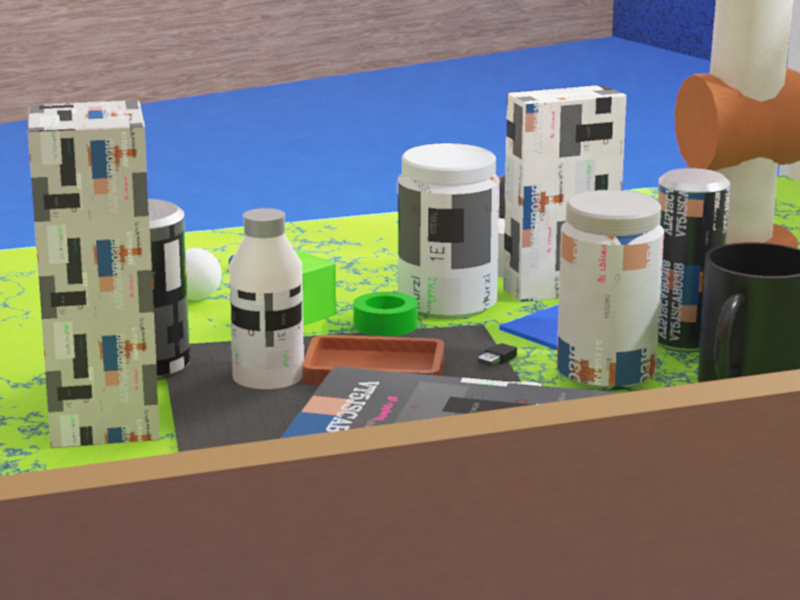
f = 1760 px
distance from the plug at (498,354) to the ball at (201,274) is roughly 0.9 feet
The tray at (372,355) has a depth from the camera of 4.4 feet.
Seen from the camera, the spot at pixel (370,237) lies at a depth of 5.3 feet.
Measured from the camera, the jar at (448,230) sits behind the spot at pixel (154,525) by 2.5 feet.
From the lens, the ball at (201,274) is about 4.7 feet away.
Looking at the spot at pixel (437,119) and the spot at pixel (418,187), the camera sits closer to the spot at pixel (418,187).
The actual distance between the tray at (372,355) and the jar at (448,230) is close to 0.4 feet.
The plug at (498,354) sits 4.3 feet from the camera.
